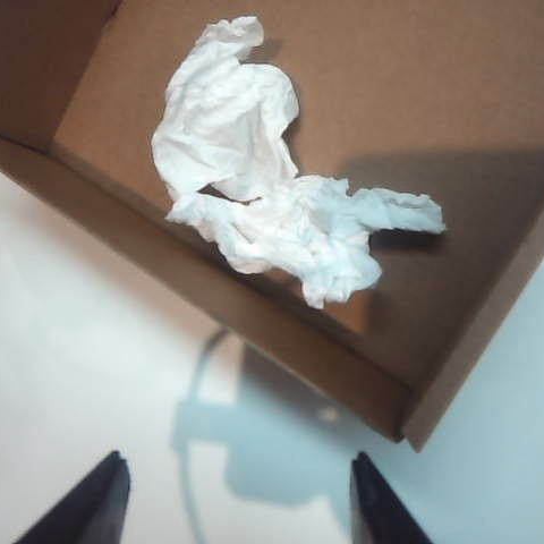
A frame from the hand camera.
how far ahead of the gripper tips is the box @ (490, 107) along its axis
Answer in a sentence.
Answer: Depth-wise, along the approach, the box lies in front of the fingers by 11.6cm.
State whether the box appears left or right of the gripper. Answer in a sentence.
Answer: In the photo, the box is found to the right of the gripper.
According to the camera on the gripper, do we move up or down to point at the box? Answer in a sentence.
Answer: The gripper, to aim squarely at the box, must move in the image up.
